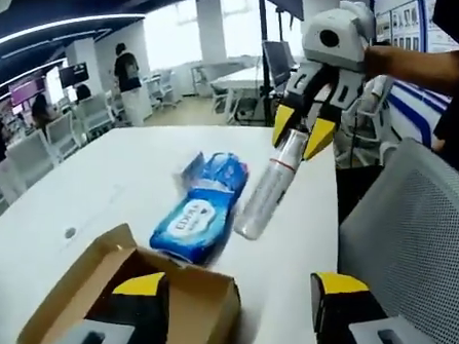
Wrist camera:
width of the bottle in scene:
2.7 centimetres
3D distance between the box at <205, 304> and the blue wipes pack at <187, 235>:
12.4 centimetres
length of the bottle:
11.9 centimetres
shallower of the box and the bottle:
the bottle
